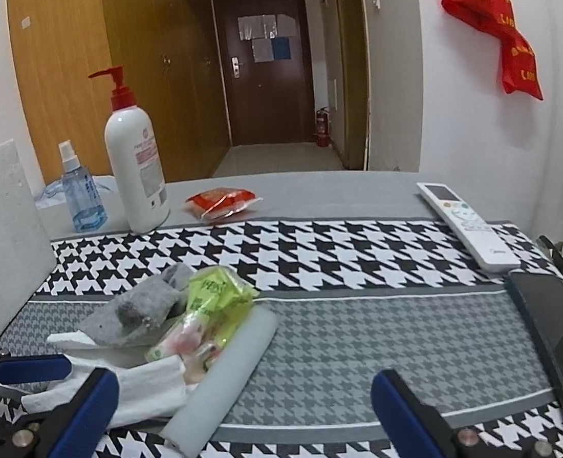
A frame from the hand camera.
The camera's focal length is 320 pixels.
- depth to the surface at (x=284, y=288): 243 mm
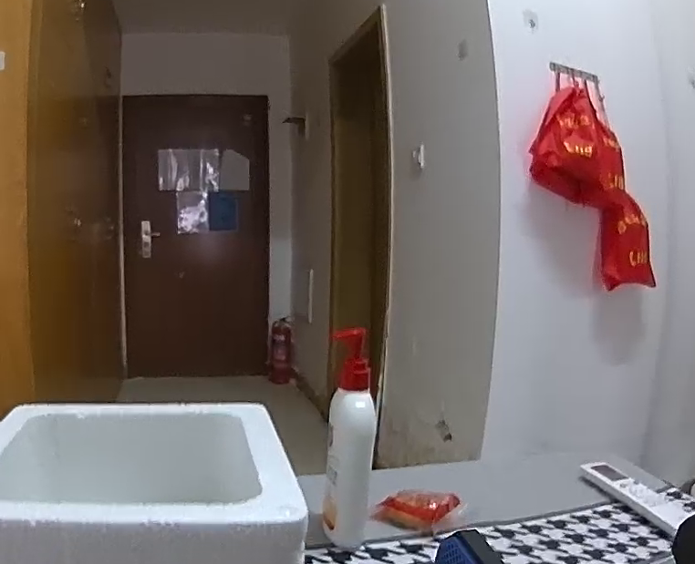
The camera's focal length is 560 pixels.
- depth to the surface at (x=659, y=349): 1762 mm
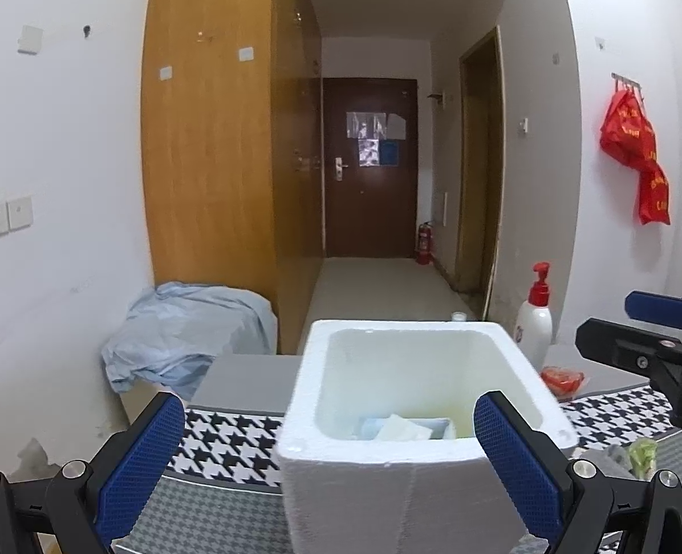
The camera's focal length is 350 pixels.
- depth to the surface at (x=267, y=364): 536 mm
